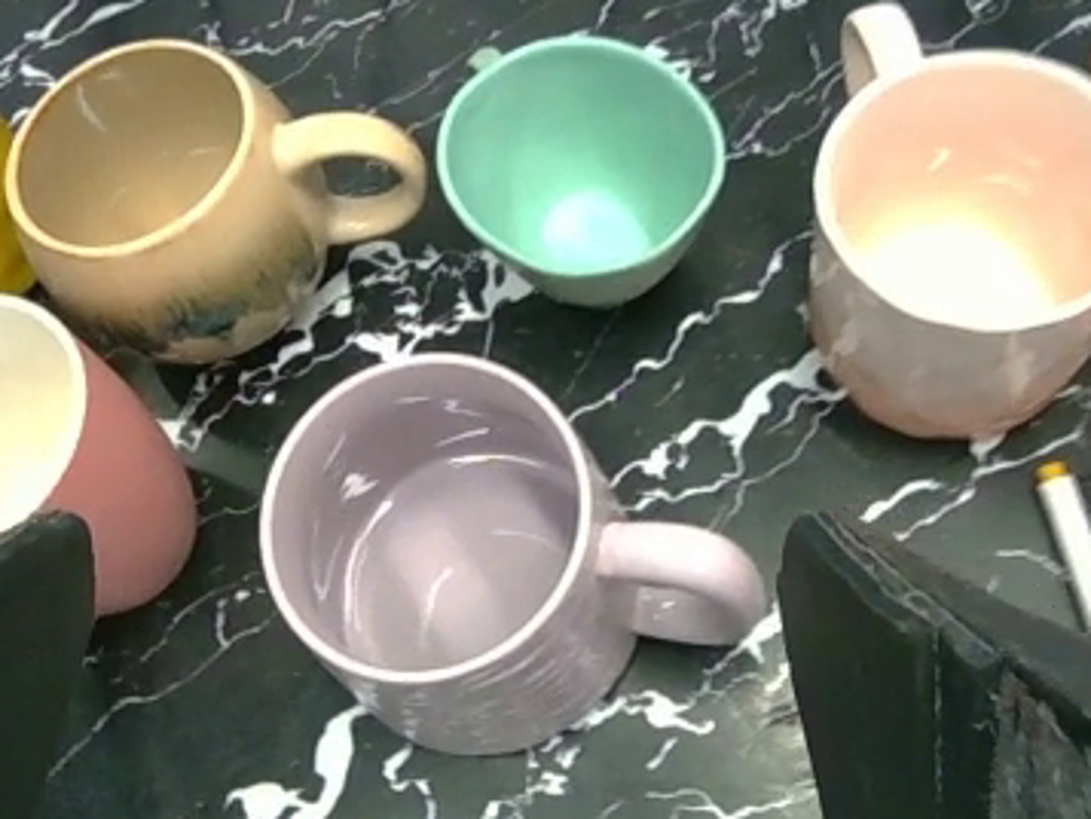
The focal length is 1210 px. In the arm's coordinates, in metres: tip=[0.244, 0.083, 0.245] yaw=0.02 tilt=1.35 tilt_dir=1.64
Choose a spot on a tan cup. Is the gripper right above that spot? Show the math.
Tan cup: at (178, 249)
Spot straight below the gripper: (628, 806)
Gap right in the image ≈ -0.118 m
Gap up in the image ≈ 0.155 m
Image right, in the arm's axes = (cos(yaw), sin(yaw)) = (cos(0.02), sin(0.02)) = (1.000, 0.020)
Image up, in the arm's axes = (-sin(yaw), cos(yaw)) = (-0.020, 1.000)
Move = gap right × image right + gap up × image up = -0.118 × (1.000, 0.020) + 0.155 × (-0.020, 1.000) = (-0.121, 0.153) m
New position = tip + move = (0.244, 0.083) + (-0.121, 0.153) = (0.123, 0.236) m
Distance to move = √((-0.121)² + 0.153²) = 0.195 m
Lined up (within 0.02 m)? 0.195 ≥ 0.02, so no
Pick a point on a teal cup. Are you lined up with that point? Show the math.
Teal cup: at (579, 145)
Spot straight below the gripper: (628, 806)
Gap right in the image ≈ 0.000 m
Gap up in the image ≈ 0.220 m
Image right, in the arm's axes = (cos(yaw), sin(yaw)) = (cos(0.02), sin(0.02)) = (1.000, 0.020)
Image up, in the arm's axes = (-sin(yaw), cos(yaw)) = (-0.020, 1.000)
Move = gap right × image right + gap up × image up = 0.000 × (1.000, 0.020) + 0.220 × (-0.020, 1.000) = (-0.004, 0.220) m
New position = tip + move = (0.244, 0.083) + (-0.004, 0.220) = (0.240, 0.303) m
Distance to move = √((-0.004)² + 0.220²) = 0.220 m
Lined up (within 0.02 m)? 0.220 ≥ 0.02, so no
